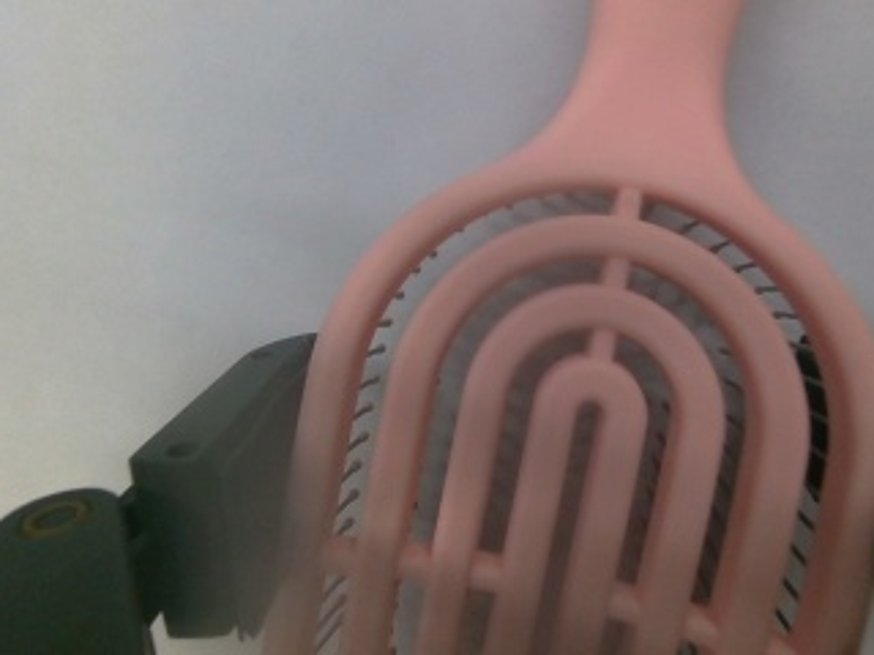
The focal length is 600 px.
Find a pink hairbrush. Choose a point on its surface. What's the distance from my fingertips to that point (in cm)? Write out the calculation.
Where the fingertips would meet: pixel (548, 360), depth: about 11.2 cm
Pink hairbrush: pixel (553, 503), depth: about 7.0 cm
Forward = object depth - fingertip depth = 7.0 - 11.2 = -4.2 cm
Right of the fingertips: about -0.3 cm
Down from the fingertips: about 1.4 cm
Distance = sqrt(forward^2 + right^2 + down^2) = sqrt((-4.2)^2 + (-0.3)^2 + 1.4^2) = 4.4 cm
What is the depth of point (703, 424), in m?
0.068
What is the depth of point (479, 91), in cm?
10.8
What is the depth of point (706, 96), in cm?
7.5
